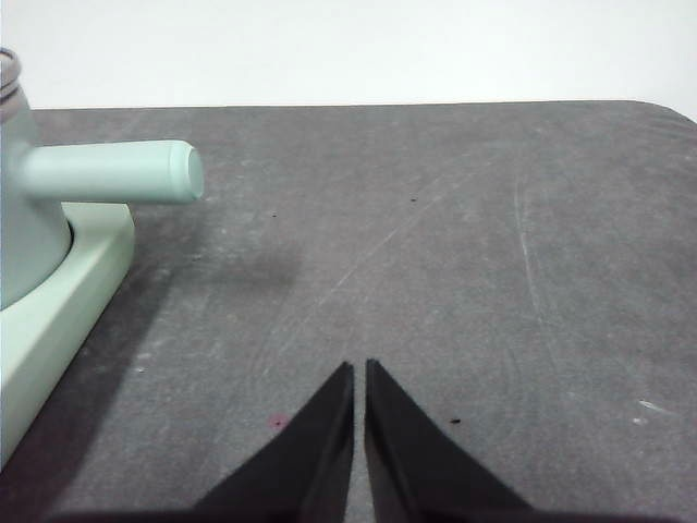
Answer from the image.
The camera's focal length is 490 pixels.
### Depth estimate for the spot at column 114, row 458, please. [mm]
234 mm

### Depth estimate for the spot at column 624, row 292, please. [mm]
340 mm

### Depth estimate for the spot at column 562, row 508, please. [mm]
215 mm

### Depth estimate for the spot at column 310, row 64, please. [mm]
661 mm

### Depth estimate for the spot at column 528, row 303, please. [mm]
330 mm

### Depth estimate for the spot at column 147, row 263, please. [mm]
370 mm

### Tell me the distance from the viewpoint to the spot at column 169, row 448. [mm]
239 mm

